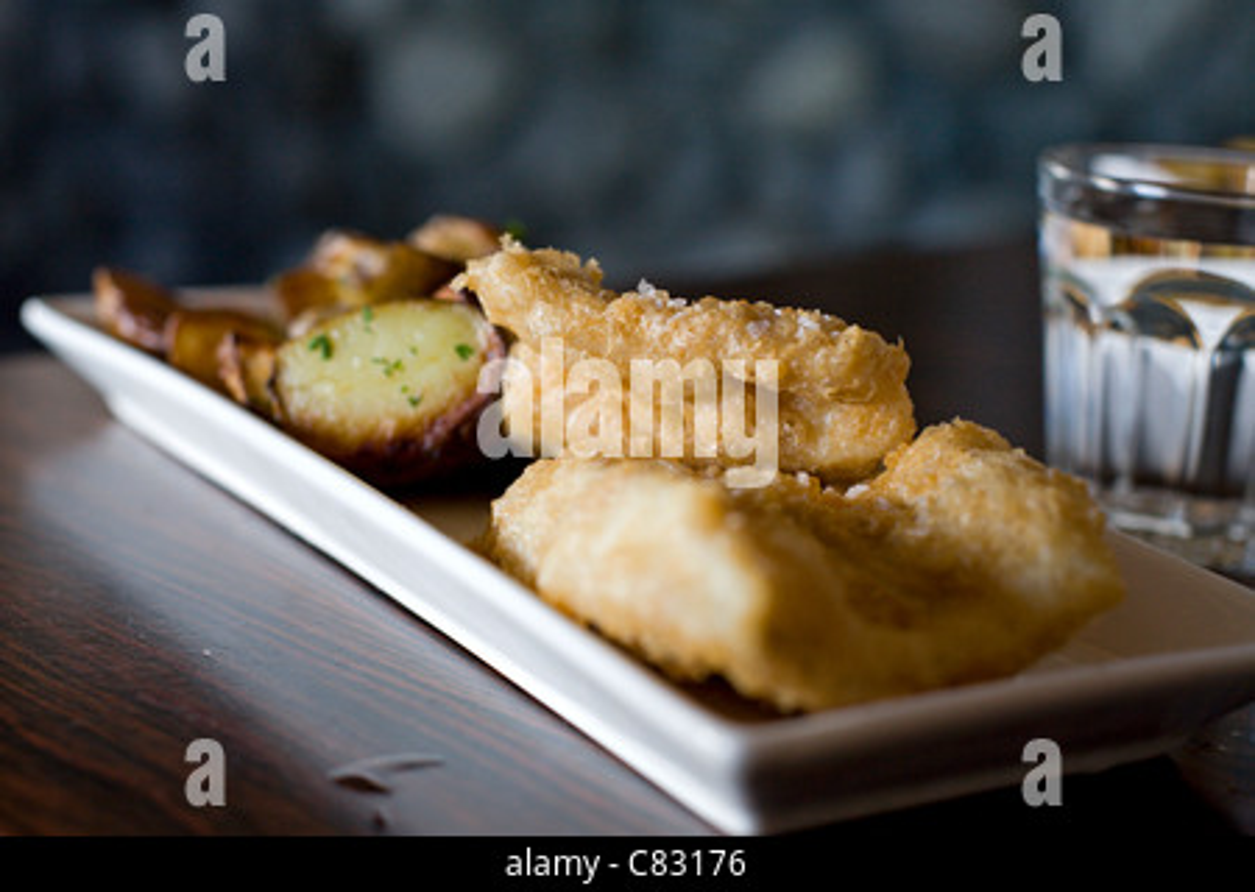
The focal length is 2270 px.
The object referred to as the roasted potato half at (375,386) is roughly 6 cm long.
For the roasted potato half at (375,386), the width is 4 cm.
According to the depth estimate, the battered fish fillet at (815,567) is 36 cm from the camera.
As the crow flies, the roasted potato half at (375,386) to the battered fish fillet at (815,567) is 16 cm.
